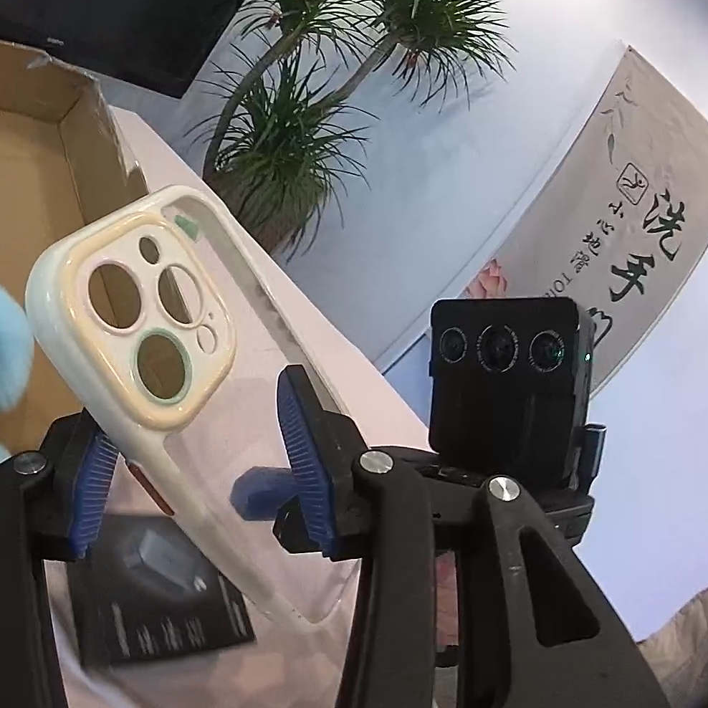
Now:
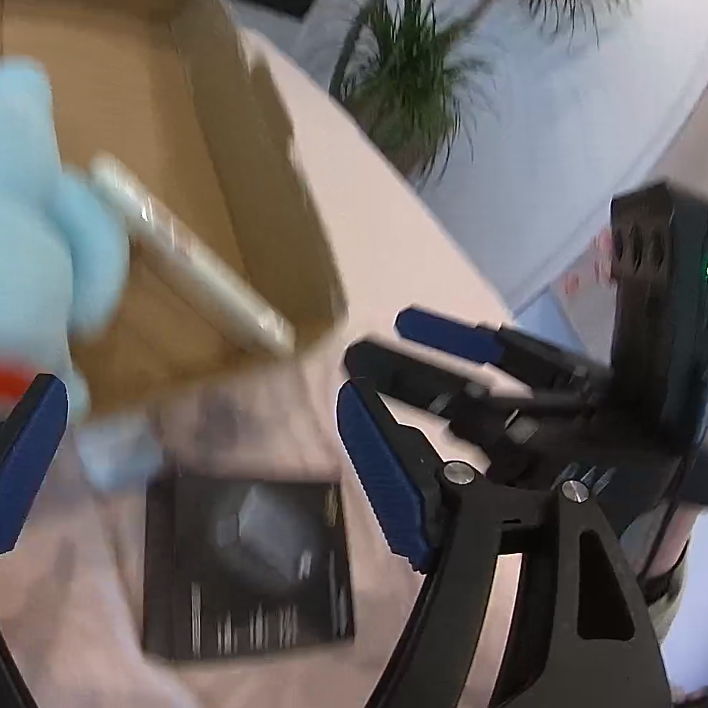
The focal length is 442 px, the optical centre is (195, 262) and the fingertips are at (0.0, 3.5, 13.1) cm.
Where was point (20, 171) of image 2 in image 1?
out of view
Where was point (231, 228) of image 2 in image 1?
[111, 315]
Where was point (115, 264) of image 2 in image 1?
[23, 351]
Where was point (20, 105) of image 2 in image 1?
out of view
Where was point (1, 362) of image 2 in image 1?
out of view
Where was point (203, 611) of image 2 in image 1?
[124, 625]
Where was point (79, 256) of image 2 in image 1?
out of view
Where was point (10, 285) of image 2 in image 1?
out of view
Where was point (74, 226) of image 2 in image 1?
out of view
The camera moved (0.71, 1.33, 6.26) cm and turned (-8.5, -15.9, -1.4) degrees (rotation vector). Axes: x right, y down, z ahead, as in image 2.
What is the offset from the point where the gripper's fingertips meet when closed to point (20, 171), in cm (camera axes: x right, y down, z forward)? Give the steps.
Match in image 1: out of view, so can't triangulate
Estimated depth ≈ 19.2 cm
Right of the camera ≈ -8.2 cm
Down from the camera ≈ -4.2 cm
Offset = (right, down, depth) - fingertips = (-8.2, -4.2, 19.2) - (0.0, 3.5, 13.1) = (-8.2, -7.7, 6.1) cm
If I closed now, would that point be between the fingertips? no
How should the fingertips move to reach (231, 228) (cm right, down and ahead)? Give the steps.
Match in image 1: (111, 315)
Lens distortion: too large to triangulate
Estimated depth ≈ 32.0 cm
Right of the camera = (x - centre x) * depth / focal length = (231 - 195) * 32.0 / 442 = 2.6 cm
Down from the camera = (y - centre y) * depth / focal length = (228 - 262) * 32.0 / 442 = -2.5 cm
Offset = (right, down, depth) - fingertips = (2.6, -2.5, 32.0) - (0.0, 3.5, 13.1) = (2.6, -6.0, 18.9) cm
If I closed now, would that point be between the fingertips? no
